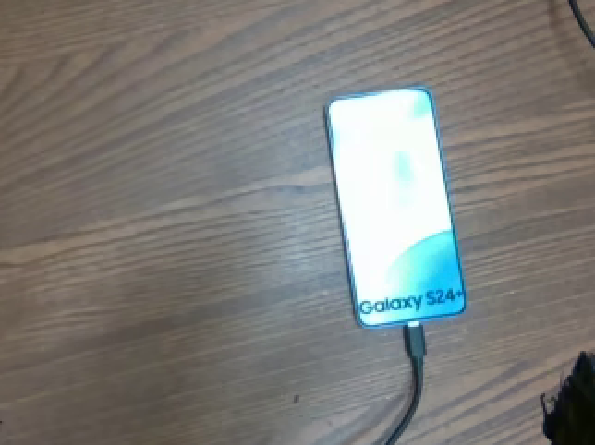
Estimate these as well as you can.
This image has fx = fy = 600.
Distance from the fingertips to the phone at (385, 135): 33 cm.
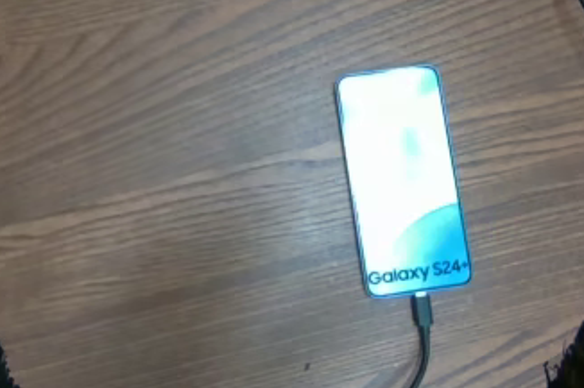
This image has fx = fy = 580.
Distance from the fingertips to the phone at (393, 108): 33 cm.
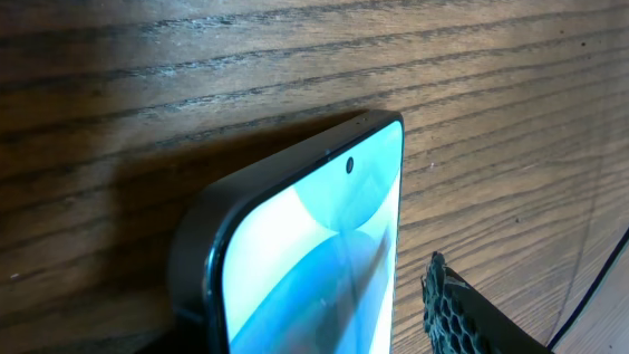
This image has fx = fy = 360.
Distance from the fingertips to the phone at (282, 259): 4 cm.
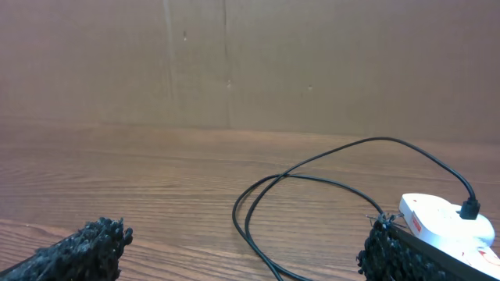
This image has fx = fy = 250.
Distance from the fingertips to the white adapter at (461, 236): 28 cm.
